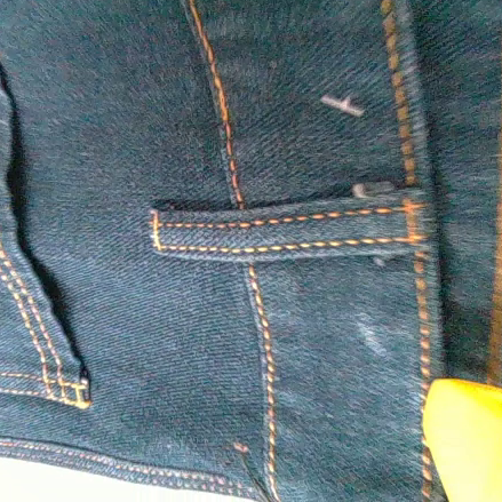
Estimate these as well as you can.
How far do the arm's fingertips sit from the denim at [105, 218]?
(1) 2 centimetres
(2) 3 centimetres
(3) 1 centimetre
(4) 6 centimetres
(4) 6 centimetres

